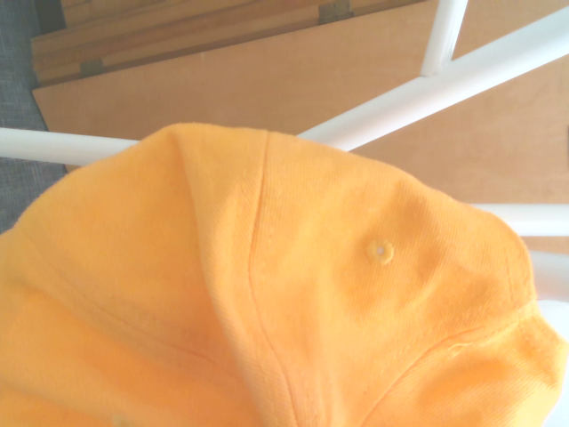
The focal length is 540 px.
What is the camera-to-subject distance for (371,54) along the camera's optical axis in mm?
1459

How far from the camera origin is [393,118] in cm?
25.8

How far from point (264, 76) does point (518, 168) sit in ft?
2.470

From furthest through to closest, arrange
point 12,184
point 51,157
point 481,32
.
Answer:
point 12,184
point 481,32
point 51,157

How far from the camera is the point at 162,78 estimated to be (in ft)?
5.329

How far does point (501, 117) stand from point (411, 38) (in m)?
0.322

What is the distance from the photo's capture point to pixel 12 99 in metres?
1.708

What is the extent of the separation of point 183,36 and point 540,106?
3.320 ft

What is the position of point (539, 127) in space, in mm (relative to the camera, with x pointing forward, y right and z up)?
(1437, 669, 214)

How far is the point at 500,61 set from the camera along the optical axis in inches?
9.22

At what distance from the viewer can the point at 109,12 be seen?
170.0 cm

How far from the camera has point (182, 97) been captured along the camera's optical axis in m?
1.626

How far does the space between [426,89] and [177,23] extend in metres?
1.498

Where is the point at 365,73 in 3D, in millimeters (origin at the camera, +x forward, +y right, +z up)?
(1483, 220, 372)

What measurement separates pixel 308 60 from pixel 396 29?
24.7 cm

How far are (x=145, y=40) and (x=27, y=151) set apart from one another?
55.58 inches

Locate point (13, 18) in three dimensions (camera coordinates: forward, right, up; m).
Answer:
(1.736, -0.868, 0.609)

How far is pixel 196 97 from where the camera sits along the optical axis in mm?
1617

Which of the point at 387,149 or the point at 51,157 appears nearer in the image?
the point at 51,157

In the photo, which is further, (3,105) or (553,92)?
(3,105)

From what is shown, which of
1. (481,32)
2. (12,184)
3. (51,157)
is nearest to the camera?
(51,157)

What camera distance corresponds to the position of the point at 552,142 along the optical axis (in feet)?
4.734
